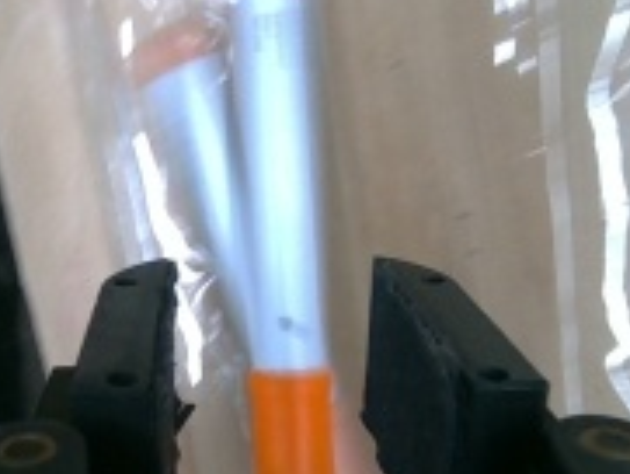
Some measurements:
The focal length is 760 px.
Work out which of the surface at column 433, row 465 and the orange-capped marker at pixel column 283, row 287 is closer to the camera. surface at column 433, row 465
